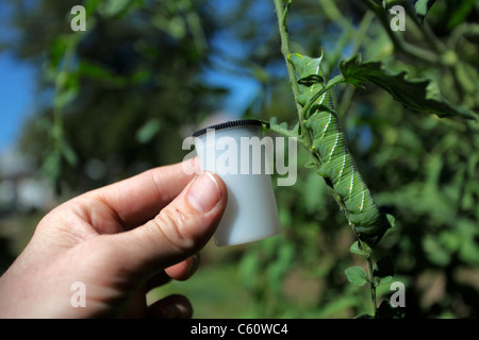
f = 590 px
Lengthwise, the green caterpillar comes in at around 7.7 cm.
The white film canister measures 3.1 cm across.
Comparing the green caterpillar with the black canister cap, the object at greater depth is the black canister cap.
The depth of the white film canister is 26.4 cm.
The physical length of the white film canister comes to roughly 5.4 cm.
